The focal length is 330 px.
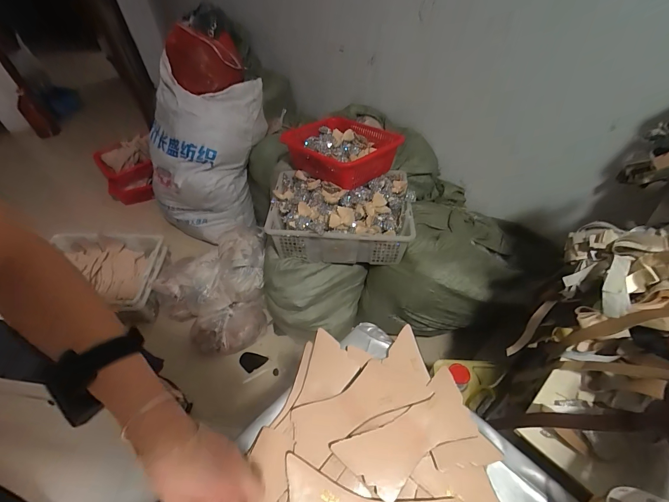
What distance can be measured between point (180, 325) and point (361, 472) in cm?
128.3

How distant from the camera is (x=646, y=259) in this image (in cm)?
52.2

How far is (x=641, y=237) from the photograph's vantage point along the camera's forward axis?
0.53 m

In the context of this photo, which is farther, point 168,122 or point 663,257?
point 168,122

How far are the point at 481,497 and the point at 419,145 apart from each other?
4.014ft

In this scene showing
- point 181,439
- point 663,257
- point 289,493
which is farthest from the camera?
point 663,257

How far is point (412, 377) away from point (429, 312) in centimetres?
59.1

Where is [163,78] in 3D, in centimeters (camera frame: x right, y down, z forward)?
(-75.5, -76.3, 143.6)

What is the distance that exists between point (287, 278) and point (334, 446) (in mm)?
709

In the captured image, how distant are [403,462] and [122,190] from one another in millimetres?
2126

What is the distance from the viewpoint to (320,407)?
1.666 feet

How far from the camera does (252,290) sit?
1332 mm

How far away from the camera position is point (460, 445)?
46.5cm

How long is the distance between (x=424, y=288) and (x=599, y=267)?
20.51 inches

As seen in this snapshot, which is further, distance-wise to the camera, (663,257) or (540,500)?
(663,257)

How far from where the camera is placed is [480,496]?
1.429 feet

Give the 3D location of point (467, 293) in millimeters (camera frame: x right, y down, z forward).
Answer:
(417, 132, 1017)

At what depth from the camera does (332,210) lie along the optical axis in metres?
1.07

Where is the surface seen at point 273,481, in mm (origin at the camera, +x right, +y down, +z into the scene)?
(-85, 320, 450)

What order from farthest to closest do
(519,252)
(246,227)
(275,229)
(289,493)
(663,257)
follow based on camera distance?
1. (246,227)
2. (519,252)
3. (275,229)
4. (663,257)
5. (289,493)

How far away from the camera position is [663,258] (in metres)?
0.51

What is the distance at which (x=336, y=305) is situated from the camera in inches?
48.69

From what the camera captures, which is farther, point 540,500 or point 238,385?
point 238,385
